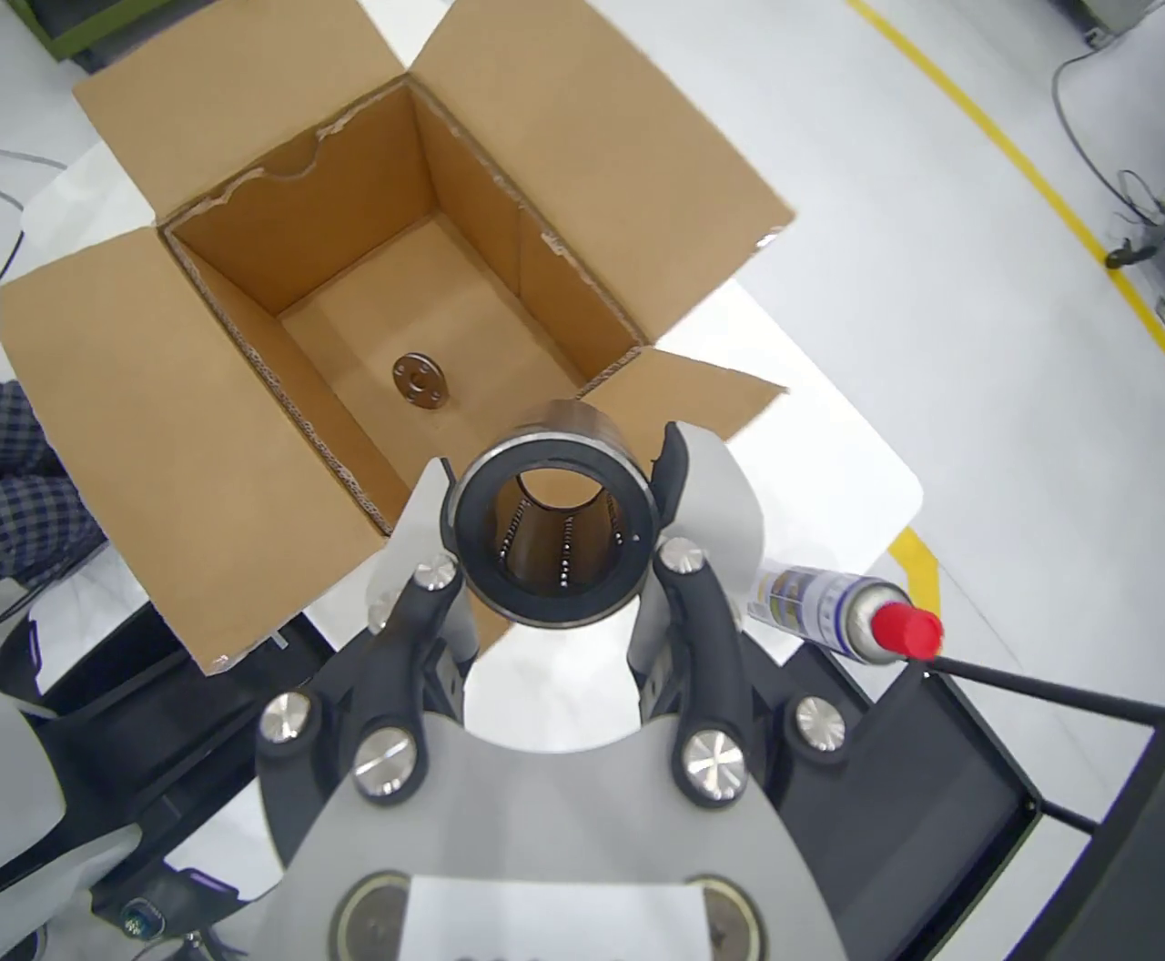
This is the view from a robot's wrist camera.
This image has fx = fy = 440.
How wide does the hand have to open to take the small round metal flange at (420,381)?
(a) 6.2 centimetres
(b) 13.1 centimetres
a

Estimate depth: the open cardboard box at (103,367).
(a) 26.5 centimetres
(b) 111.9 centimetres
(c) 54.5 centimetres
a

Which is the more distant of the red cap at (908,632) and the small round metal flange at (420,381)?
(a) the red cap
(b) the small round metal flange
b

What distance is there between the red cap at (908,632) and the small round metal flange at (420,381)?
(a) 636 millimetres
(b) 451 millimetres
b

